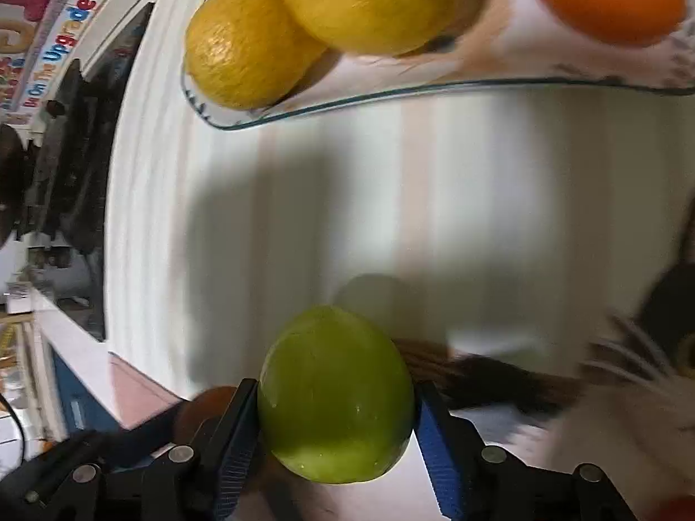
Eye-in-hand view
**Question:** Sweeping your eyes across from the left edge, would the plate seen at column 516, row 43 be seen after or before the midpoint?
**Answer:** after

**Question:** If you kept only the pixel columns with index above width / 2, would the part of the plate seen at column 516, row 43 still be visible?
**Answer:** yes

